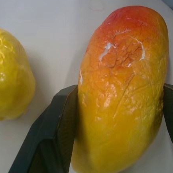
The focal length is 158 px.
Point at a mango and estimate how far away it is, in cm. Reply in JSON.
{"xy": [122, 89], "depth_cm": 7.4}
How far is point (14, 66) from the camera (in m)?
0.09
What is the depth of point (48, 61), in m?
0.14
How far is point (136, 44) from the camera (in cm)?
8.3
